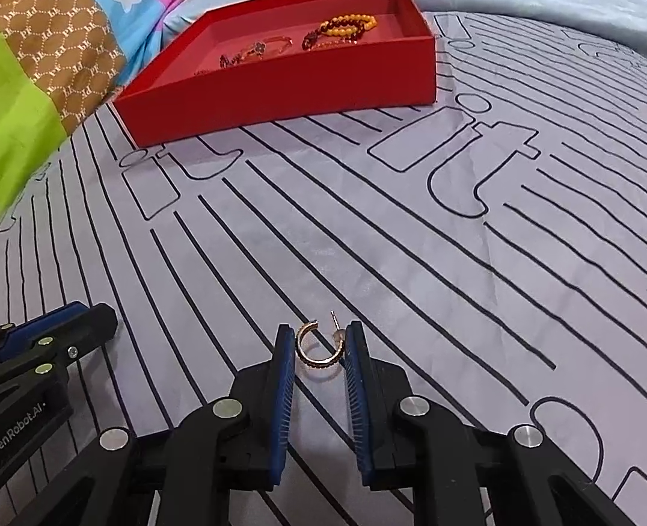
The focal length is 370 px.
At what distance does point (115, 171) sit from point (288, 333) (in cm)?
23.5

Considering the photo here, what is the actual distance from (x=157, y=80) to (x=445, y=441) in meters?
0.354

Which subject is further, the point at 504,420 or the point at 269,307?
the point at 269,307

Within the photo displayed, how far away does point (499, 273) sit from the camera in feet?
0.494

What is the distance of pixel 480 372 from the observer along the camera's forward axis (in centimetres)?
12.8

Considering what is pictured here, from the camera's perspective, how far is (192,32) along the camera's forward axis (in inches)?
13.69

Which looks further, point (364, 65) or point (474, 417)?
point (364, 65)

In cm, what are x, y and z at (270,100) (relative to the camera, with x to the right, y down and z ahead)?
(-3.7, -11.1, 23.8)

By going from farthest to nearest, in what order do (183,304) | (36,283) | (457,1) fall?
(457,1) → (36,283) → (183,304)

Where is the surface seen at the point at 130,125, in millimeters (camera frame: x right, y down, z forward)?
(-154, -108, 255)

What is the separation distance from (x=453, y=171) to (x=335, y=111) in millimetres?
98

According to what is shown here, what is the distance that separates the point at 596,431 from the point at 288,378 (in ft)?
0.379

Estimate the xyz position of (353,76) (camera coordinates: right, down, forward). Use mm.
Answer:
(20, -120, 219)

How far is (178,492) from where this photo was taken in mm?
54

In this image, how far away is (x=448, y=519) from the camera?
0.049 m

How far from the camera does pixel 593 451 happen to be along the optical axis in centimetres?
9.7

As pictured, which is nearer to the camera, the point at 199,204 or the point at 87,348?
the point at 87,348

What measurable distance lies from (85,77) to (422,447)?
1.660 feet

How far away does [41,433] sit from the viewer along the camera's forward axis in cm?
7.7

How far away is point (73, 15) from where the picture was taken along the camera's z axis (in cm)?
32.5

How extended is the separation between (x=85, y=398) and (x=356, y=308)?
14.1cm

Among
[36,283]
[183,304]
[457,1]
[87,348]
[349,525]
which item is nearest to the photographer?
[349,525]

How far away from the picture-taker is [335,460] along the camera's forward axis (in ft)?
0.395
